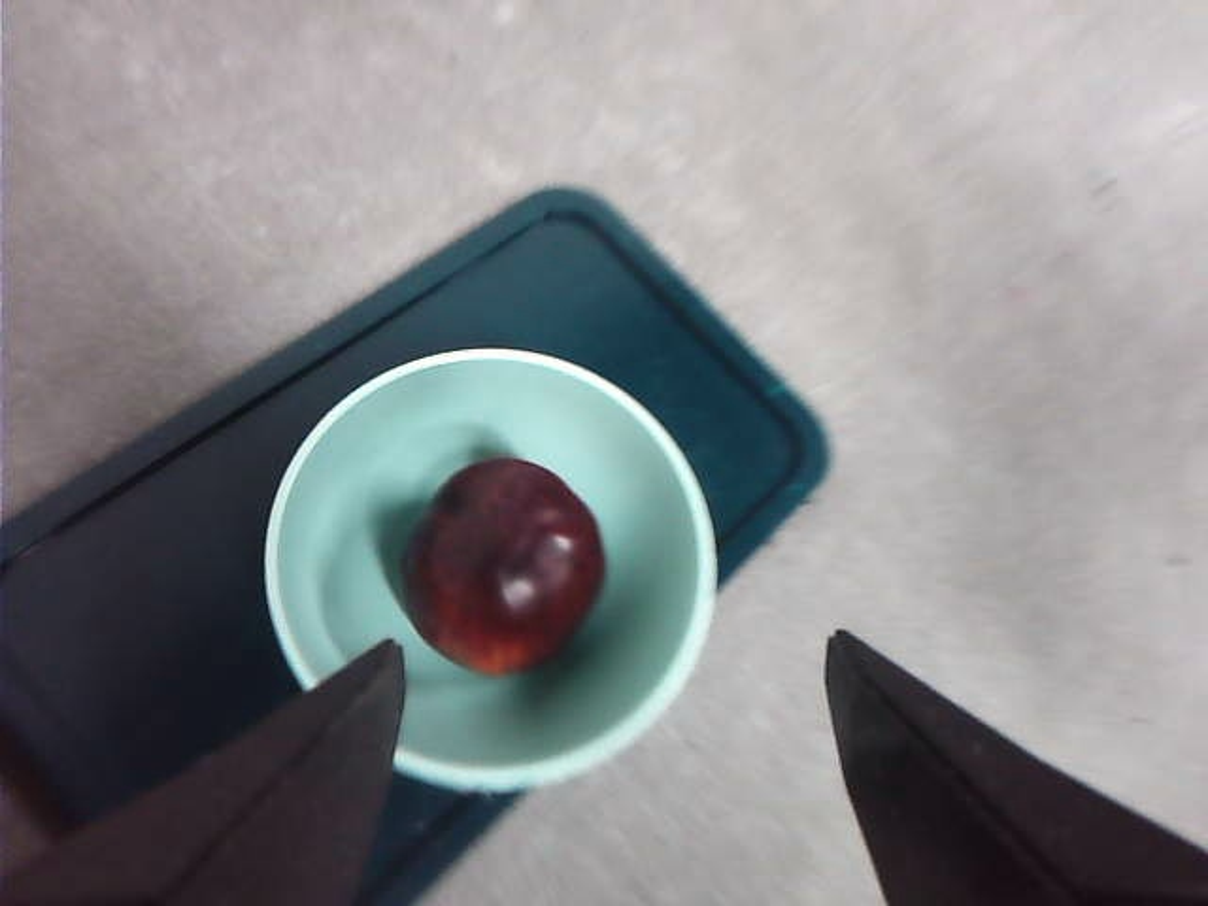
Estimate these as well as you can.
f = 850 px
Which way must the black tray at (140, 659) move to reach the red apple, left or right?

Right

Does the red apple have a width above 7 centimetres?

Nope

